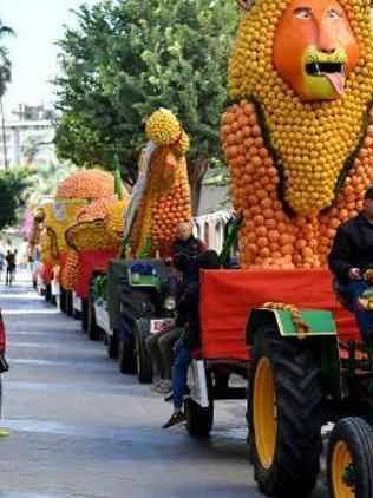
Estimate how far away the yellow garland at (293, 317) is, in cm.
974.2
